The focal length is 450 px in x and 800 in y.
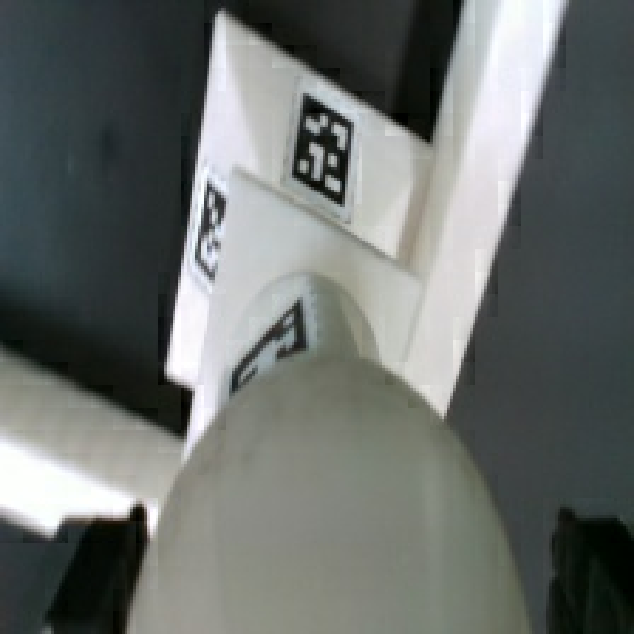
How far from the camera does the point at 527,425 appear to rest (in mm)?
215

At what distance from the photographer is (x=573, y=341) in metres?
0.21

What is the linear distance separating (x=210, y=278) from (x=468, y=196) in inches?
3.79

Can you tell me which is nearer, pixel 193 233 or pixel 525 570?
pixel 193 233

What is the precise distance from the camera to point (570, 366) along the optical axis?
0.686 ft

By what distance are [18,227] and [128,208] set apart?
4.4cm

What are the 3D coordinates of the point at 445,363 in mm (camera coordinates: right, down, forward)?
(47, 11, 168)

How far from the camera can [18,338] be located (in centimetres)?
18.8

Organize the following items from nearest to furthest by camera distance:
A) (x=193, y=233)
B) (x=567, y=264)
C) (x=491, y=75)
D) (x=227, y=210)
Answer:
(x=227, y=210) → (x=491, y=75) → (x=193, y=233) → (x=567, y=264)

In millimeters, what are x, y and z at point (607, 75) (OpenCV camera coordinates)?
(115, -54, 181)

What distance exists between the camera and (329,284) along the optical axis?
0.11m

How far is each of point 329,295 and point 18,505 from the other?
14.1cm

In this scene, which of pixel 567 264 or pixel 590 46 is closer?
pixel 590 46

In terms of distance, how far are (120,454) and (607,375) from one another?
220 mm

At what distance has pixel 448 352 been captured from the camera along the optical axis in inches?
6.56

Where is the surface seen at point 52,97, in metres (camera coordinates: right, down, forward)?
(-0.101, -0.045, 0.167)

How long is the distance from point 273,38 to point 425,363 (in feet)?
0.29

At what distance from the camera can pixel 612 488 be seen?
227mm

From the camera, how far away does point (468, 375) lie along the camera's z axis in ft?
0.68

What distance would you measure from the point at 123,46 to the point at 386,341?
0.12 meters

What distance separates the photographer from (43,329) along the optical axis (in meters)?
0.19

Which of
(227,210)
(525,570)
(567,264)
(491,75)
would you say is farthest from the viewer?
(525,570)

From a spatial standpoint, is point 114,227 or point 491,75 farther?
point 114,227
